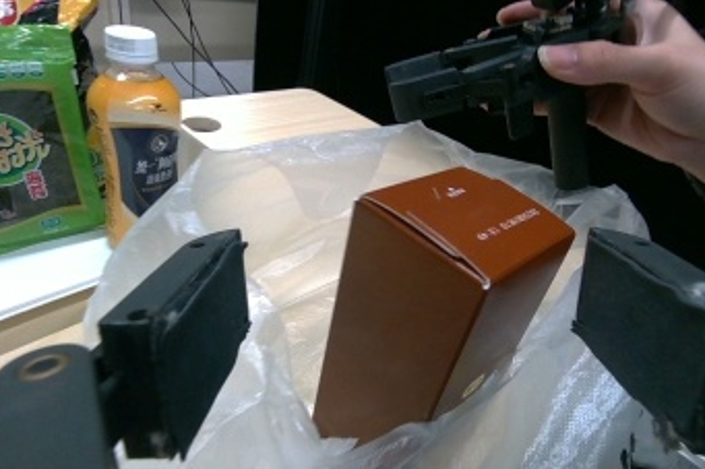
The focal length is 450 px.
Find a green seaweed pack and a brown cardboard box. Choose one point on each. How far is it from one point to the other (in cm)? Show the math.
Green seaweed pack: at (21, 199), depth ≈ 32.1 cm
Brown cardboard box: at (455, 251), depth ≈ 12.0 cm
Gap across the image ≈ 27.9 cm
Depth gap = 32.1 − 12.0 = 20.1 cm
Distance = √(gap across the image² + depth gap²) = √(27.9² + 20.1²) = 34.4 cm
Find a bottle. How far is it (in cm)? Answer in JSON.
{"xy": [133, 98], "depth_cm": 29.1}
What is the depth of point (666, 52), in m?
0.23
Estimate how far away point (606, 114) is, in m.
0.29
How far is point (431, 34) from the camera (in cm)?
126.3
